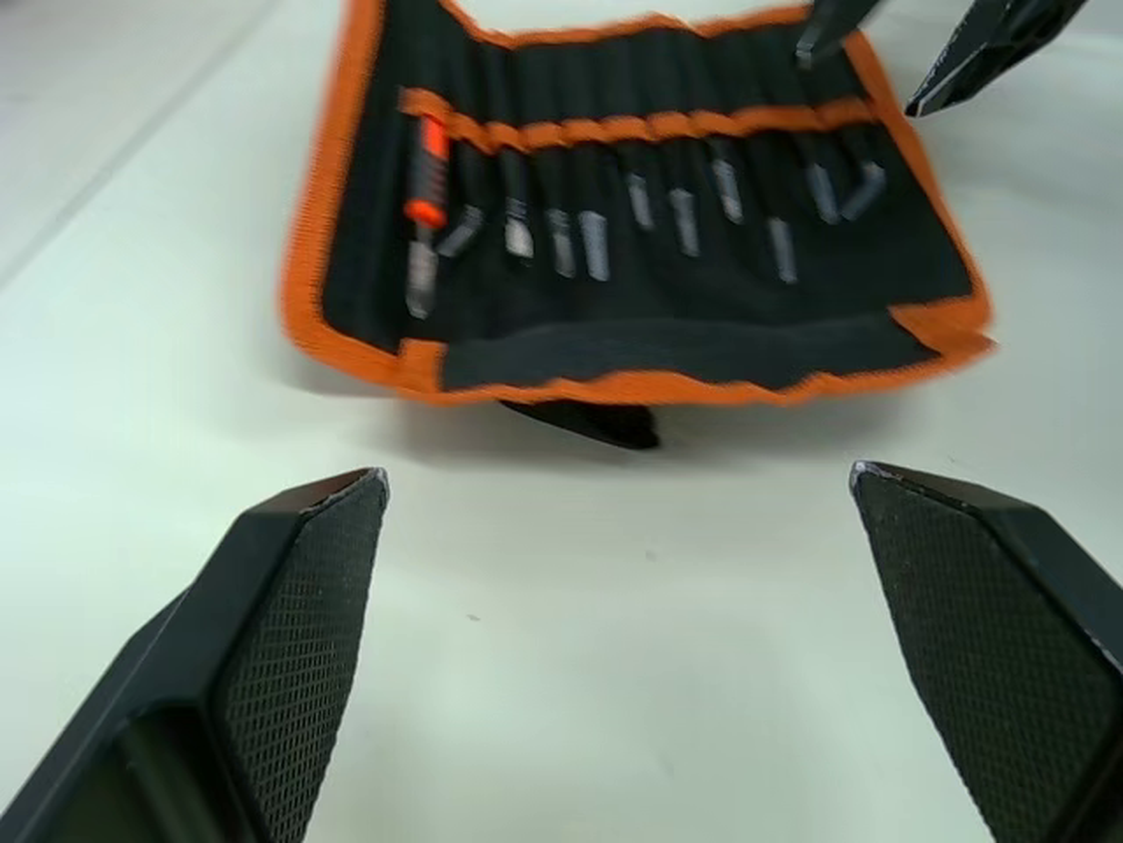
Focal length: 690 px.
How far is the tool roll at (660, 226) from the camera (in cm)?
21.1
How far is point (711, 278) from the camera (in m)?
0.21
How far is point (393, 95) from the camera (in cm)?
22.6
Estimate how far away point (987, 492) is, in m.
0.08
